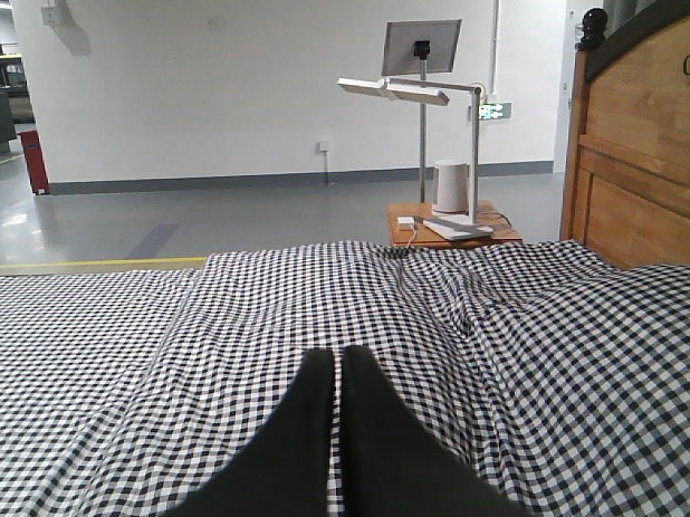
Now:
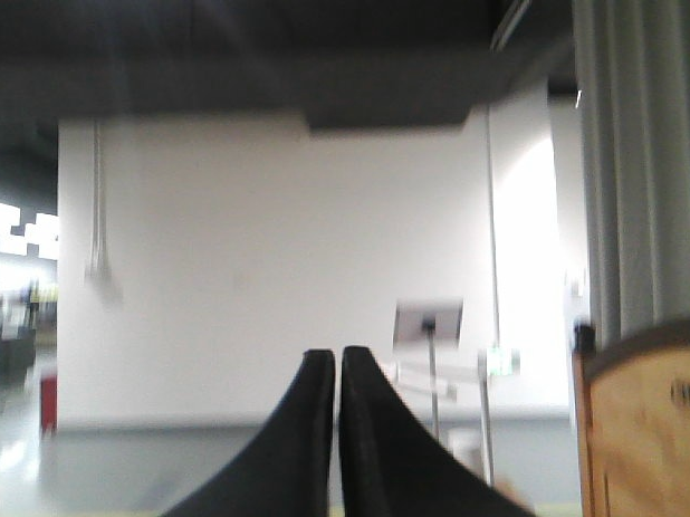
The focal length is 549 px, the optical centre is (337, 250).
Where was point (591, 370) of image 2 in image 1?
[595, 64]
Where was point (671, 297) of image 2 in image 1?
out of view
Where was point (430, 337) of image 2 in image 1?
[421, 61]
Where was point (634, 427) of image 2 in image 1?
[633, 114]
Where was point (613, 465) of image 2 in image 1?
[602, 163]
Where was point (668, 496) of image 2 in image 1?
[657, 176]
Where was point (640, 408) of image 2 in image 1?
[644, 91]
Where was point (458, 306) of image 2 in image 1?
[454, 22]
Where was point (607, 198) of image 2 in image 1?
out of view
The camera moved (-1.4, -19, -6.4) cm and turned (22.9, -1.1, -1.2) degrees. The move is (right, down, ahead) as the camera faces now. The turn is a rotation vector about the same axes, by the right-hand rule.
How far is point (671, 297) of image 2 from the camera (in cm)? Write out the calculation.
In image 1: out of view, so can't triangulate
Depth ≈ 131.0 cm
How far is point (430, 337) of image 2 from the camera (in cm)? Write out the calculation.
In image 1: (421, 61)
Lens distortion: small
With the camera's turn undone = (421, 61) rotated by (-22.9, 1.1, 1.2) degrees = (429, 289)
Disparity in y = 289 − 337 = -48 px
Pixels from centre = 289 − 250 = 39 px
Depth = (focal length × move down − pixels from centre × move ahead) ÷ disparity = (549 × (-19) − 39 × (-6.4)) ÷ (-48) = (-10431 − (-249.6)) ÷ (-48) = -10181.4 ÷ (-48) = 212.1 cm
